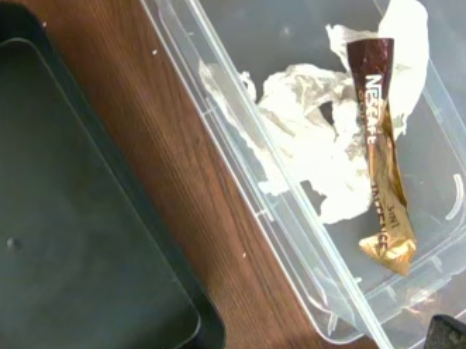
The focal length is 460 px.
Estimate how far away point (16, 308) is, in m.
0.312
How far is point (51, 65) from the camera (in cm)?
32.1
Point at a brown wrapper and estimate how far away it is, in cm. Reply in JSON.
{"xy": [392, 245], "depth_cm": 33.8}
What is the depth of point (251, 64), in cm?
35.0
